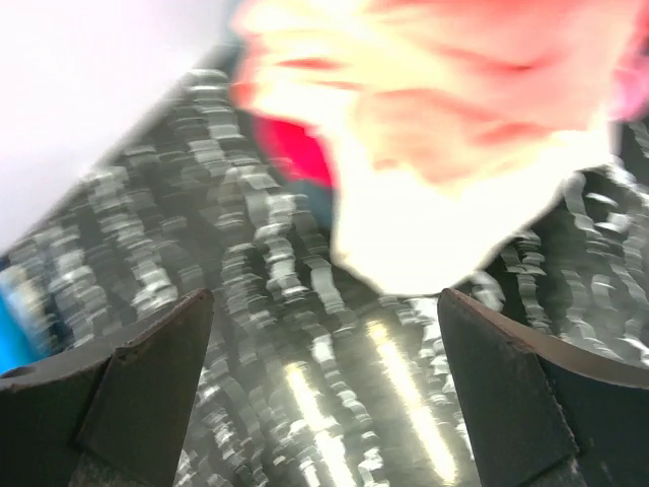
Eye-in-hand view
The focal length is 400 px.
Operator: Estimate the camera's range to pixel column 429, row 368. In millimeters, please. Number only.
Robot: 366
Operator: Figure out whether pixel column 88, row 79 or pixel column 52, row 299 is nearer the camera.
Robot: pixel column 88, row 79
Operator: Pixel column 483, row 40 — depth, in millimeters? Number only.
Robot: 187
Operator: Say which is more distant from the camera: pixel column 330, row 18 or pixel column 462, row 443.
Robot: pixel column 462, row 443
Operator: Give me the depth of pixel column 188, row 41. In millimeters, please. Number only.
Robot: 403
Operator: Checking: how far is pixel column 483, row 40 from pixel column 52, row 299, in millimeters? Number only.
Robot: 663
Operator: What is the distance between pixel column 330, row 18 and pixel column 462, row 443, measured point to point, in millimeters? Number only.
Robot: 360
